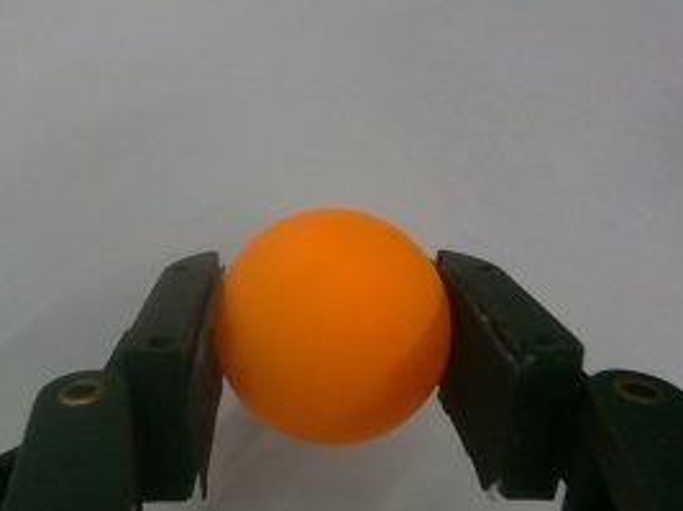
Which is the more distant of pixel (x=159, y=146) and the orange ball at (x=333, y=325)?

pixel (x=159, y=146)

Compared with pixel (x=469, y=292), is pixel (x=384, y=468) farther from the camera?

yes

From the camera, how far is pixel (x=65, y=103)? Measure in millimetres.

173

